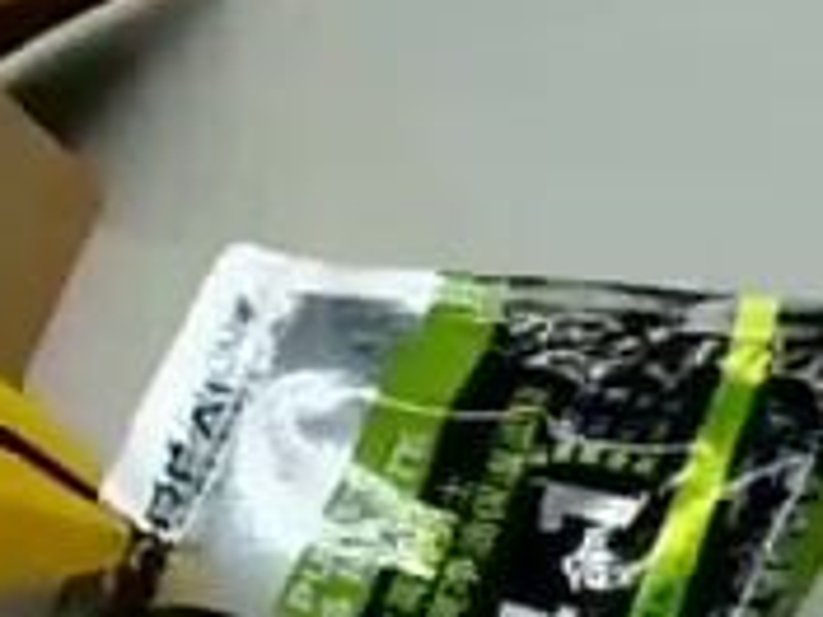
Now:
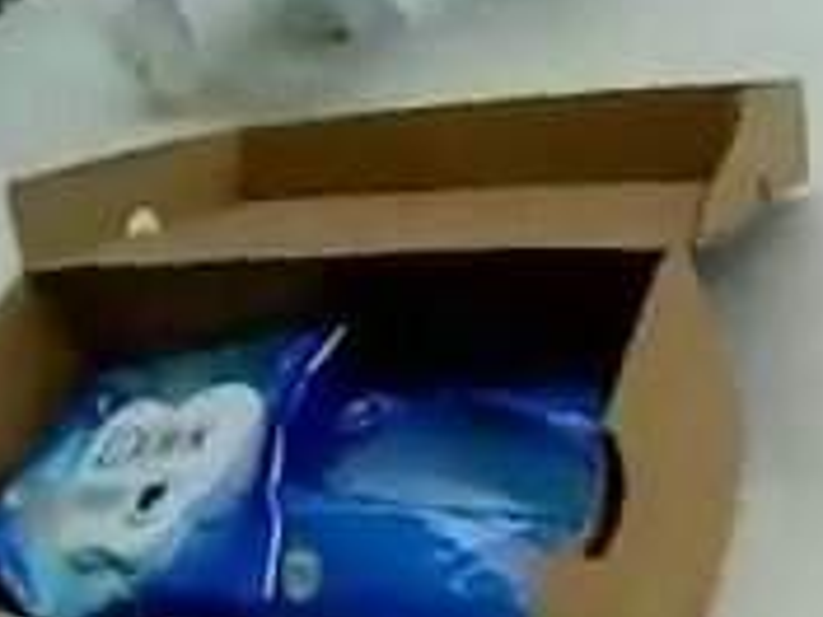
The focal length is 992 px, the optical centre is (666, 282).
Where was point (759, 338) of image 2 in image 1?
[155, 84]
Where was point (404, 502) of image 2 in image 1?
out of view
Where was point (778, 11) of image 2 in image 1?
out of view
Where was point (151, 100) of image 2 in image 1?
out of view
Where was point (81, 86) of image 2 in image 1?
out of view
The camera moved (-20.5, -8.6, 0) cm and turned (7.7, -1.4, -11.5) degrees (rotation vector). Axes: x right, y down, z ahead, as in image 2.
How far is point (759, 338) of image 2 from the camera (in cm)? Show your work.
Match in image 1: (155, 84)
Lens distortion: too large to triangulate
Depth ≈ 35.1 cm
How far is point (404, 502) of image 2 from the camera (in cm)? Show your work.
Match in image 1: out of view, so can't triangulate
Depth ≈ 24.8 cm
